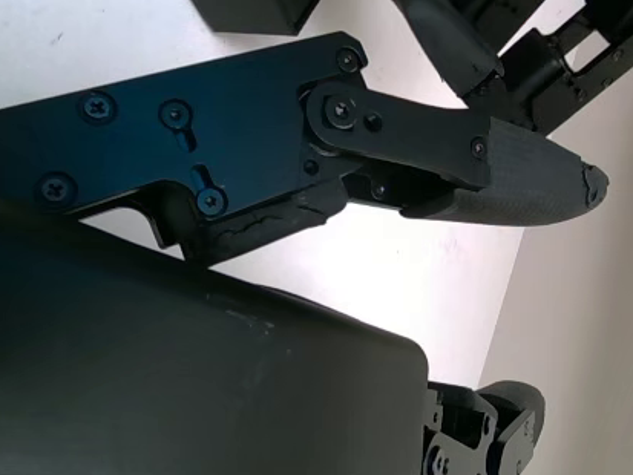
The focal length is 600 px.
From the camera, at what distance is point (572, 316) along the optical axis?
0.776m

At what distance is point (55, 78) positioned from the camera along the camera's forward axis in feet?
0.576

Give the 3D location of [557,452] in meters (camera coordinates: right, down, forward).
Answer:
(0.293, 0.262, 0.722)

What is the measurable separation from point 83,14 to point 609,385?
2.445 feet

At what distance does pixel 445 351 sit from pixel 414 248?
158 mm

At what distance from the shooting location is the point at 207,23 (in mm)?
217

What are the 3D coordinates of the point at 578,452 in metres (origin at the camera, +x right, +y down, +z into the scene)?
(0.317, 0.261, 0.714)

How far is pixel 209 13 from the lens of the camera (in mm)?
209

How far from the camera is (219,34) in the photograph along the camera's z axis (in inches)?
8.81

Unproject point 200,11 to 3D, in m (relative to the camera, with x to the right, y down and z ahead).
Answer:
(-0.041, -0.079, 0.211)

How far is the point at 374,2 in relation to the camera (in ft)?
1.022

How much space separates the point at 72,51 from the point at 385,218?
0.236 meters

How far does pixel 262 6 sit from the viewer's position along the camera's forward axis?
0.630ft

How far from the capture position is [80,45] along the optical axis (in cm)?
17.9

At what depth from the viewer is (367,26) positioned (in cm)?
30.9

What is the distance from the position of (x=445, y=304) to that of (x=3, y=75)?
0.414m
